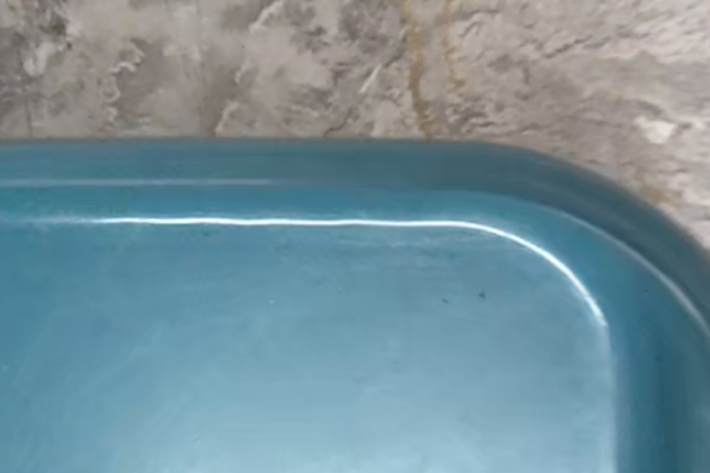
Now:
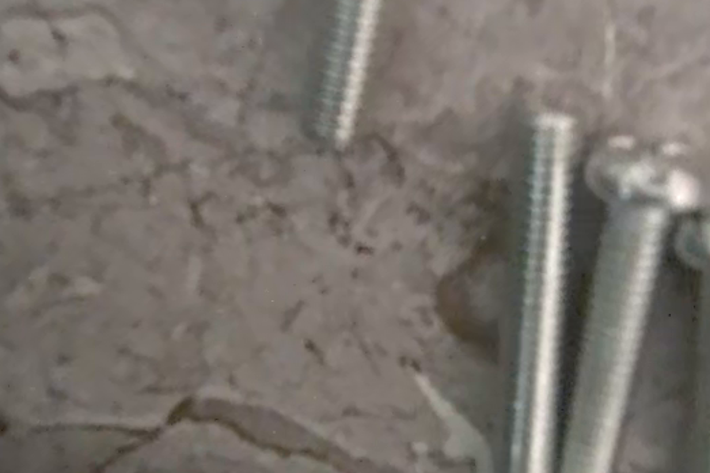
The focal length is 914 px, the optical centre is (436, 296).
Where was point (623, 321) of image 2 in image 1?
out of view
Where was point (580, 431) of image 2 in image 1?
out of view
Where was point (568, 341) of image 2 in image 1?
out of view
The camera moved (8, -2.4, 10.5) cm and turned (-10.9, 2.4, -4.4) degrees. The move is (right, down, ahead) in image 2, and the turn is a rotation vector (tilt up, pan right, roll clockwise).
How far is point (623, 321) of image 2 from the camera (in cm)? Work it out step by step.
Match in image 1: out of view, so can't triangulate
Depth ≈ 7.8 cm
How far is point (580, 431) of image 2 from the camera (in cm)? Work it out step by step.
Match in image 1: out of view, so can't triangulate
Depth ≈ 8.4 cm
